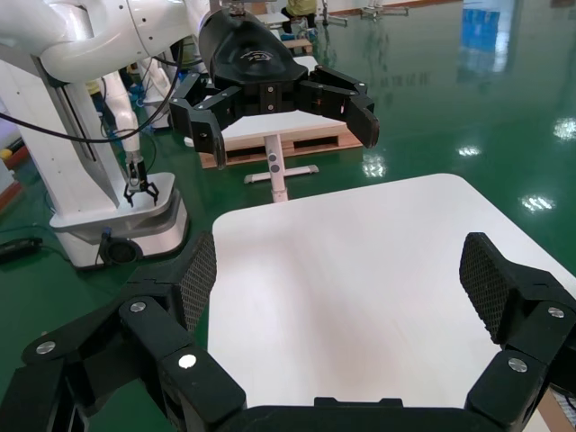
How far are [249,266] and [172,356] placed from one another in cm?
62.7

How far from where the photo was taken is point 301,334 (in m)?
0.57

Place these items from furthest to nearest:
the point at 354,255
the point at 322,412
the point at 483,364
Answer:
the point at 354,255
the point at 483,364
the point at 322,412

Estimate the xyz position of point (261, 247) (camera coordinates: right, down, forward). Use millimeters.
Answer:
(-49, 59, 752)

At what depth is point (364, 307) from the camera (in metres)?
0.60

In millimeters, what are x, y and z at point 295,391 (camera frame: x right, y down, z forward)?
(10, 222, 491)

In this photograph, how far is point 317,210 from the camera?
851 mm

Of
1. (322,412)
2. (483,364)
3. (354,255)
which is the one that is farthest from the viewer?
(354,255)

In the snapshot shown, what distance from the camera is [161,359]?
83mm

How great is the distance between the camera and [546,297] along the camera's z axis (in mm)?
101

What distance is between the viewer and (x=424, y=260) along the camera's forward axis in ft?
2.24

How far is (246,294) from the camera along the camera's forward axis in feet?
2.13

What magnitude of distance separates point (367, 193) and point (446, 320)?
1.291ft

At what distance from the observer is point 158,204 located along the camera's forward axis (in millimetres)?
907

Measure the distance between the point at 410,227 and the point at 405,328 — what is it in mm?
267

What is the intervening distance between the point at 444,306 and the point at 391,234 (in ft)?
0.66

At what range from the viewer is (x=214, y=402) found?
0.07 meters

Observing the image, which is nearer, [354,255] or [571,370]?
[571,370]

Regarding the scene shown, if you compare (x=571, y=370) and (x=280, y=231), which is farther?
(x=280, y=231)

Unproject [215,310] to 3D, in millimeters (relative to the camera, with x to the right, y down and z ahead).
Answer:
(-112, 149, 624)

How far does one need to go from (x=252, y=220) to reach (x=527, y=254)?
0.54 meters

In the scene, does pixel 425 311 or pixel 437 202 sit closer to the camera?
pixel 425 311

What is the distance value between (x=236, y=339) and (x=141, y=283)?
485 millimetres
